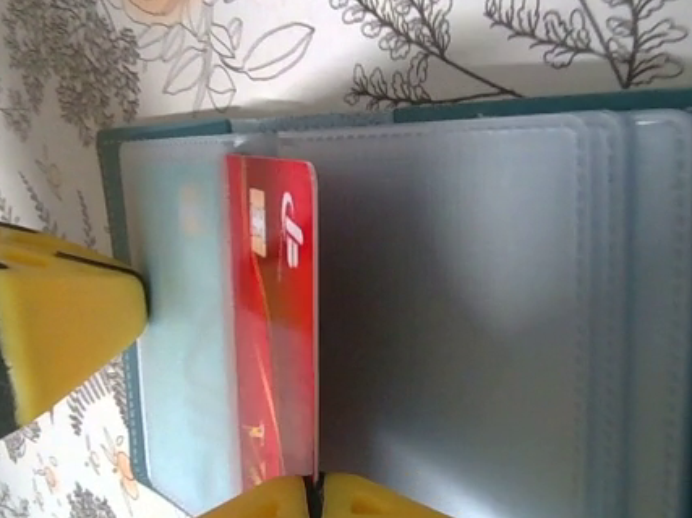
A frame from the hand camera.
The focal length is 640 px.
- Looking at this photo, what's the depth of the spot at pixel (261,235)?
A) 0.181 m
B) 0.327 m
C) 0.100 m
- C) 0.100 m
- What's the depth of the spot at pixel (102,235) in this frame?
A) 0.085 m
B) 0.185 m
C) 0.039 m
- B) 0.185 m
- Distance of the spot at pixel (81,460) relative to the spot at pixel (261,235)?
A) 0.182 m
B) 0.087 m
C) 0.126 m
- A) 0.182 m
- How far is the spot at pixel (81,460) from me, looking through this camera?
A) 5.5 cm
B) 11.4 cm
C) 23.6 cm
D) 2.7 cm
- C) 23.6 cm
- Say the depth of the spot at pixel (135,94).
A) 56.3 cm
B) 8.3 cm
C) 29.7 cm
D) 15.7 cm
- D) 15.7 cm
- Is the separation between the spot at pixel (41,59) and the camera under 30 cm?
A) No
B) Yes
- B) Yes
